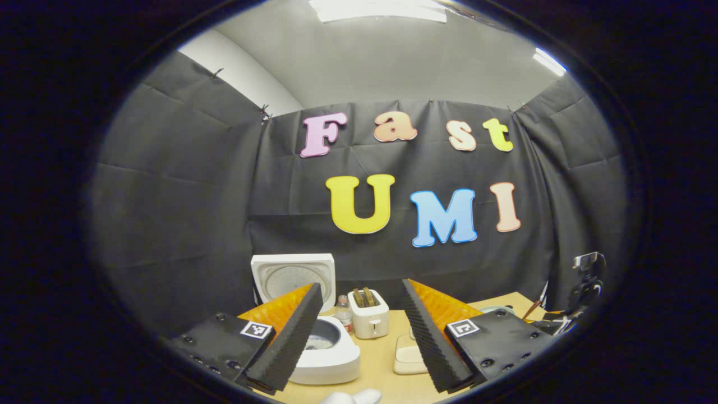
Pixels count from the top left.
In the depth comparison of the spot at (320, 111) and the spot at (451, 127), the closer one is the spot at (451, 127).
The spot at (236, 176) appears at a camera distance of 91.3 cm.
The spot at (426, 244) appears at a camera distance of 85.7 cm.
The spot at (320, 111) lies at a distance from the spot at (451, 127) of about 91.1 cm.
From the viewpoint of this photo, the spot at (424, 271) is 83.9 cm away.
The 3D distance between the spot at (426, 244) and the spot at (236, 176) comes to 119.0 cm.
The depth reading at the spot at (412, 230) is 88.1 cm.
